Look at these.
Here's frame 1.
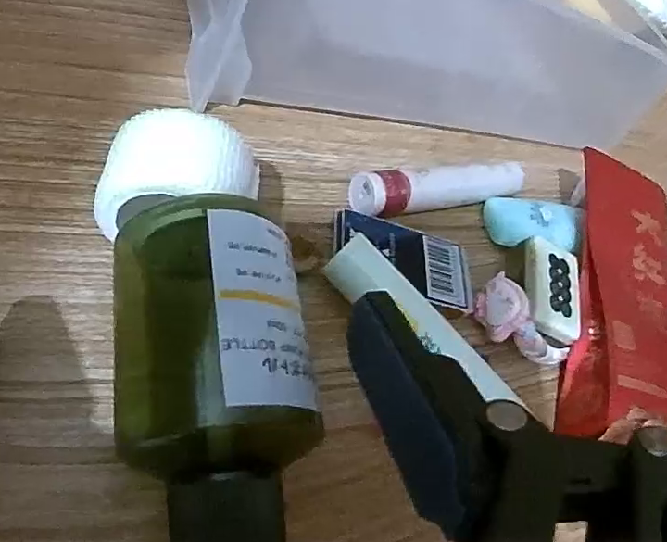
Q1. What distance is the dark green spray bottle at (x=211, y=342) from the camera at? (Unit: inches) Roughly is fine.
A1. 4 inches.

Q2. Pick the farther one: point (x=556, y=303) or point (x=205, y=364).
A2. Point (x=556, y=303).

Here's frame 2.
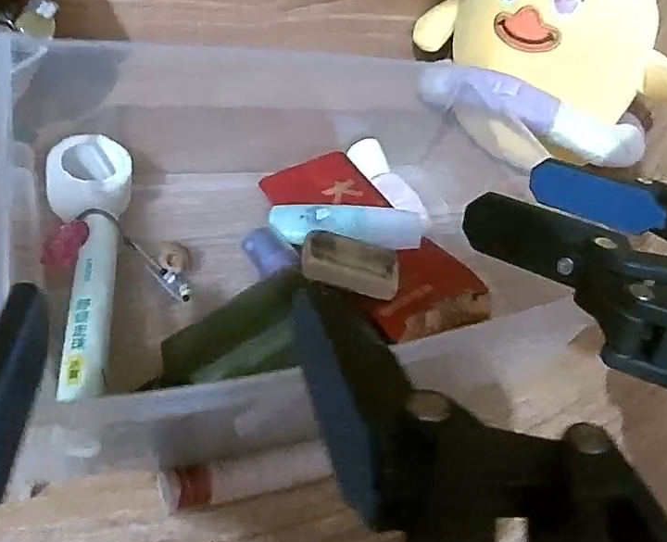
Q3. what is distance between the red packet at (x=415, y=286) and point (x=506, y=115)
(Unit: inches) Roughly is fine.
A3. 5 inches.

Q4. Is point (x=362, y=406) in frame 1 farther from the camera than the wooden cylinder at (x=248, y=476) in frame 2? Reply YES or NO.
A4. NO.

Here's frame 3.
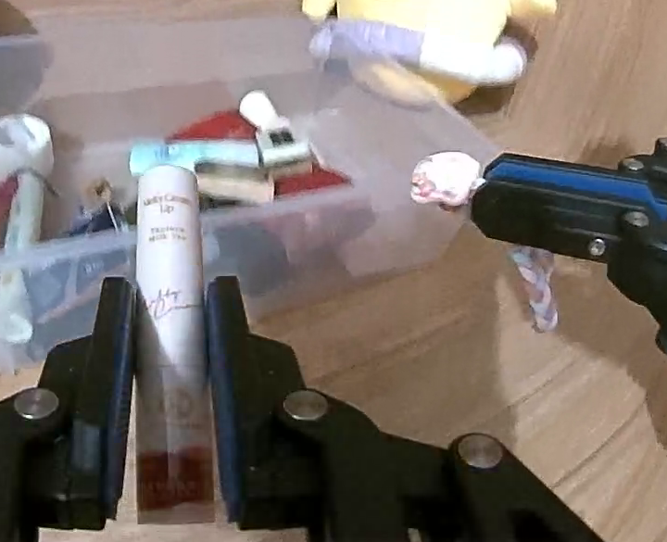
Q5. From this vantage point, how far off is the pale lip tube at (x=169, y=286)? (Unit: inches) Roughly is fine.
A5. 5 inches.

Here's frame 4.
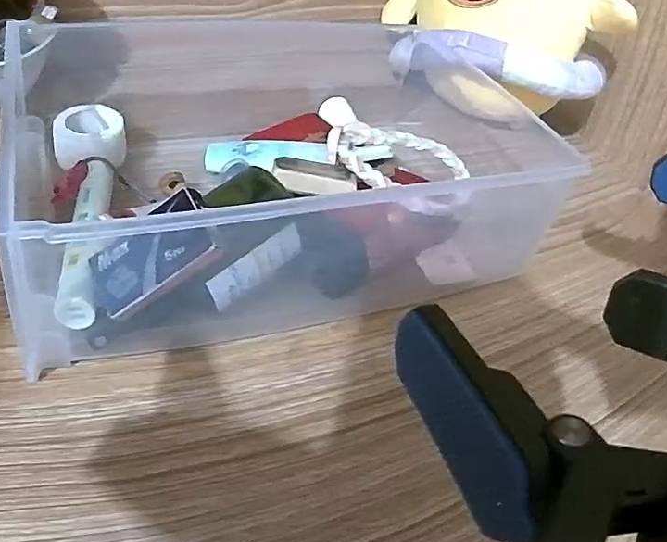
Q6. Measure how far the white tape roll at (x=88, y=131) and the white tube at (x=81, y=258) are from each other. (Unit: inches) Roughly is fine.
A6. 6 inches.

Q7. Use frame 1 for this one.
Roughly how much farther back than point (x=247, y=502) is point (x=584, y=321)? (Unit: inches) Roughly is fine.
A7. 4 inches.

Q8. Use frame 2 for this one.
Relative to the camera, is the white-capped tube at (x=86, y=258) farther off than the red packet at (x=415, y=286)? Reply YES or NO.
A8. NO.

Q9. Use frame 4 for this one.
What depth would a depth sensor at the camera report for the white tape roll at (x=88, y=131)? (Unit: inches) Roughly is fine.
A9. 11 inches.

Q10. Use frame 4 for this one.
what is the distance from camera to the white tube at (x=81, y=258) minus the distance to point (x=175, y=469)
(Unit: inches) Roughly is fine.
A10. -1 inch.

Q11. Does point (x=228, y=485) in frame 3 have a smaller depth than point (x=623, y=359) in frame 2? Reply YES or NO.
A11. YES.

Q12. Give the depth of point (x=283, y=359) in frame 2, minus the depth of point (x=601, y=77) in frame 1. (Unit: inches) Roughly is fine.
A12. -2 inches.

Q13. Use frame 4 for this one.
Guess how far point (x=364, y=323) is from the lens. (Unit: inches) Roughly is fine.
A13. 10 inches.

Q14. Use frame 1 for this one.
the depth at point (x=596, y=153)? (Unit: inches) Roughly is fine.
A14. 9 inches.

